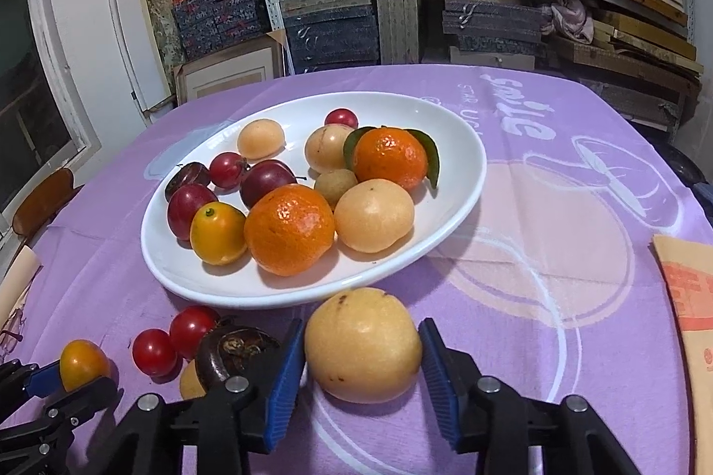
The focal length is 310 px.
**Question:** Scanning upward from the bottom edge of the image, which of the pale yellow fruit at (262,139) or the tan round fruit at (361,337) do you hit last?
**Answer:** the pale yellow fruit

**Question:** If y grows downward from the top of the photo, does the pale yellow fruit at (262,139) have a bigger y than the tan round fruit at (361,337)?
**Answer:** no

